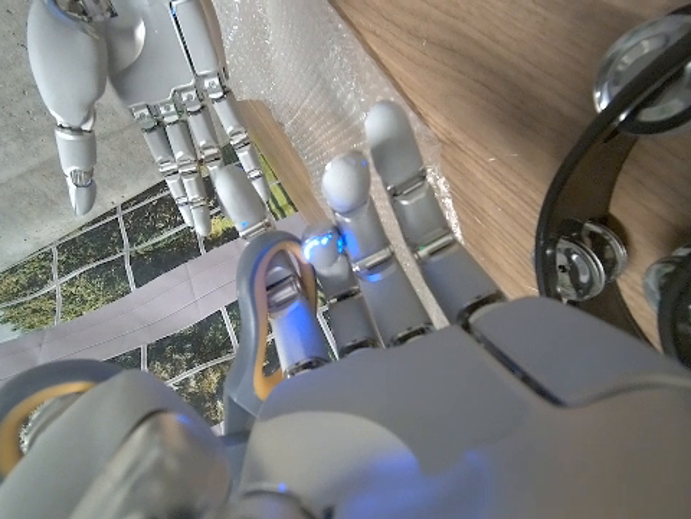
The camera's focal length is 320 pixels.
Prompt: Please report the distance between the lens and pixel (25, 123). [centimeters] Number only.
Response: 66.3

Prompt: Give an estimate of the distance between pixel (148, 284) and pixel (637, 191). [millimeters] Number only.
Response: 865

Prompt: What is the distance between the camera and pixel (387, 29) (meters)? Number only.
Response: 0.274

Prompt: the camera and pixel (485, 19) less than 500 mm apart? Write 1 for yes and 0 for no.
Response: 1

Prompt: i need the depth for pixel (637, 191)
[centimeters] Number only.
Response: 18.1

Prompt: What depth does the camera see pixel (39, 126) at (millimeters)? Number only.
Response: 681

